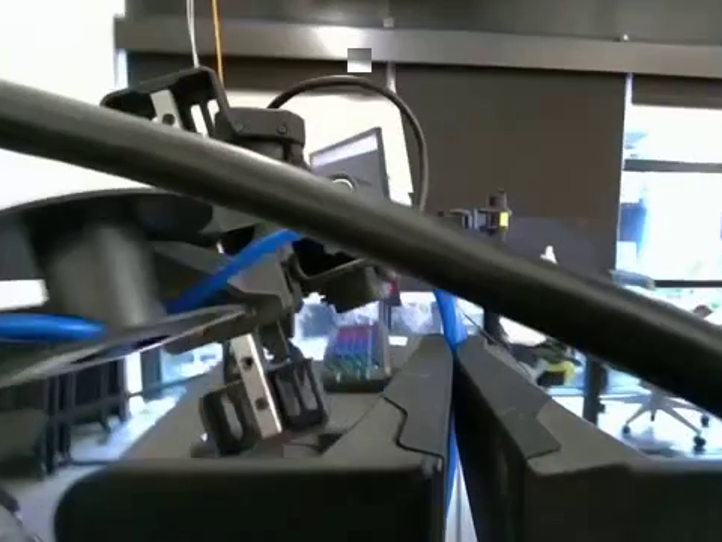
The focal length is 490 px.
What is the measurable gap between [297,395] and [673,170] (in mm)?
3764

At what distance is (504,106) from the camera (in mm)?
3034

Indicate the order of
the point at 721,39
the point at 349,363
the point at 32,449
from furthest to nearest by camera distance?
the point at 721,39 → the point at 32,449 → the point at 349,363

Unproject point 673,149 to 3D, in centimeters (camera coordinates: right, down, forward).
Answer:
(215.9, -84.0, 315.9)

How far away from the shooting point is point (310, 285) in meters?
0.256

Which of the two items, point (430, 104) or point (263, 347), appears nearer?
point (263, 347)

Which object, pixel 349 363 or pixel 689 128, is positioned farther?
pixel 689 128

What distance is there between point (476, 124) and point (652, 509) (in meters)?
3.248

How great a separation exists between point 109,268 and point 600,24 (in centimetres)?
353.9

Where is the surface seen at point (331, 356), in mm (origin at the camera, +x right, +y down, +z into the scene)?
(-61, 183, 1055)

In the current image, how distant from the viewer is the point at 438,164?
3086mm

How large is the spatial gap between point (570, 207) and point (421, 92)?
122.7 cm

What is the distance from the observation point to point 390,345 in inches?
44.73

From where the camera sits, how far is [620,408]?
301.0 cm

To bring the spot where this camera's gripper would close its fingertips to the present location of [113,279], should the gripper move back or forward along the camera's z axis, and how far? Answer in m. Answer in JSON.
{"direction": "forward", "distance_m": 0.064}

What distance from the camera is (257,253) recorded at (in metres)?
0.216

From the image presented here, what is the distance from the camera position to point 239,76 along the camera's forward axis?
3046 millimetres

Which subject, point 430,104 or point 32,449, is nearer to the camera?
point 32,449

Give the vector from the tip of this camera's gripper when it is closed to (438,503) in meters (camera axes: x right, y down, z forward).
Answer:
(-0.014, 0.000, -0.070)

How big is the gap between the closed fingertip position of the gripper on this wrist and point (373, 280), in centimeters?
15.8

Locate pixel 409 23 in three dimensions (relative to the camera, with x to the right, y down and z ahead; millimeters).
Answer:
(305, -1529, 2970)

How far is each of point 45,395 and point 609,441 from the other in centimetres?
287.1

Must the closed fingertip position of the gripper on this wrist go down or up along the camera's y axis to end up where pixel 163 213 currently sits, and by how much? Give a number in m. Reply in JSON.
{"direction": "up", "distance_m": 0.039}

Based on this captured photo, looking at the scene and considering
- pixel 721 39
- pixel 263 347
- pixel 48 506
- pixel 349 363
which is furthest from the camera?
pixel 721 39

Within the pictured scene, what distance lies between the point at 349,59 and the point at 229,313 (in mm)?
3087

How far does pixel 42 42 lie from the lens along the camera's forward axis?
2625mm

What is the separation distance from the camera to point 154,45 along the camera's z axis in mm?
2986
